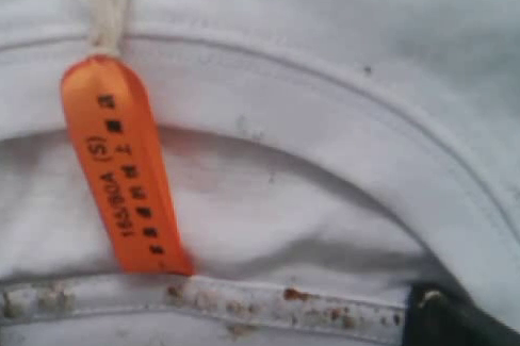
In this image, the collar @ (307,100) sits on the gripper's right.
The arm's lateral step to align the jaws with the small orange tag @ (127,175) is 1.4 cm left.
